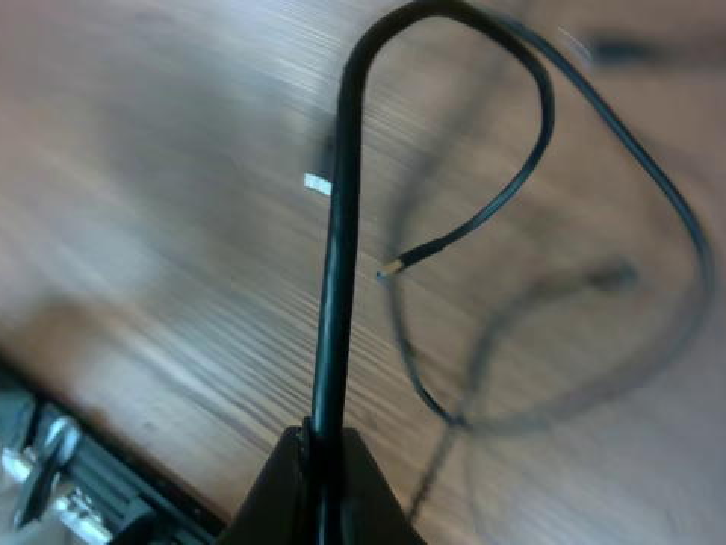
Let me know the depth of the surface at (368,291). Give it in cm. Answer in JSON.

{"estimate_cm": 34.7}

Which is the far one, the surface at (247,208) or the surface at (581,143)? Answer in JSON.

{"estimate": "surface at (247,208)"}

Is the surface at (679,445) nearer the camera than the surface at (139,208), or is it the reverse? Answer in JSON.

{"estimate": "surface at (679,445)"}

Need the closer of the surface at (188,156) and the surface at (679,308) to the camera. Answer in JSON.

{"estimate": "surface at (679,308)"}

In the actual world, the surface at (188,156) is how far from the surface at (247,208), in cm? Answer in JSON.

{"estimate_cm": 6.5}

How far is the surface at (679,308) located from the surface at (581,143), in cm? Answer in JSON.

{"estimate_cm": 11.0}

